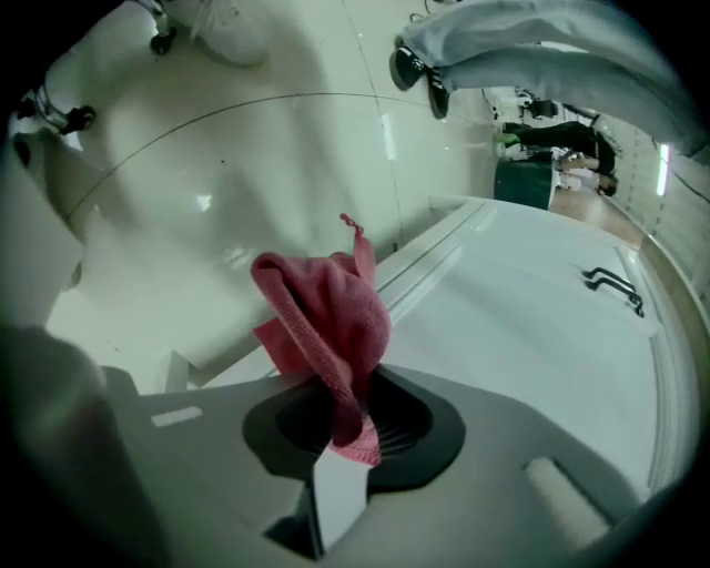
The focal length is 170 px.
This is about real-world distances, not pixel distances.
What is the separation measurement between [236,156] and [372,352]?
33.0 cm

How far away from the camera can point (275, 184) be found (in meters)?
0.253

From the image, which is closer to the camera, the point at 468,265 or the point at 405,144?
the point at 468,265

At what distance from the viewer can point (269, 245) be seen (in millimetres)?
286

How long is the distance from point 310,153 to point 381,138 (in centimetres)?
18.9

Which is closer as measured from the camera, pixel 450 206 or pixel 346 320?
pixel 346 320

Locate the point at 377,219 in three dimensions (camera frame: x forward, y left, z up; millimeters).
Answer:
(414, -56, 160)

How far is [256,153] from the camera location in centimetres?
21.4

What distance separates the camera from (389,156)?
0.361 meters

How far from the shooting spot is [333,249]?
0.371 meters

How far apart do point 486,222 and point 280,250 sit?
45.6 cm

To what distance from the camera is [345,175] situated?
0.321 meters

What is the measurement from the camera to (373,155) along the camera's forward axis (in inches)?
13.20

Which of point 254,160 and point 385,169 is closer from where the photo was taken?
point 254,160

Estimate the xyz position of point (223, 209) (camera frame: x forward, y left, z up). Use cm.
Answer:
(21.8, 21.6, 11.8)

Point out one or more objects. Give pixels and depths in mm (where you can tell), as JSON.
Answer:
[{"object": "cloth", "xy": [328, 311], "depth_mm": 95}, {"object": "cabinet door", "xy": [534, 322]}]

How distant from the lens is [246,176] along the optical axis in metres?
0.220

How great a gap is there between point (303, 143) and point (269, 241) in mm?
192
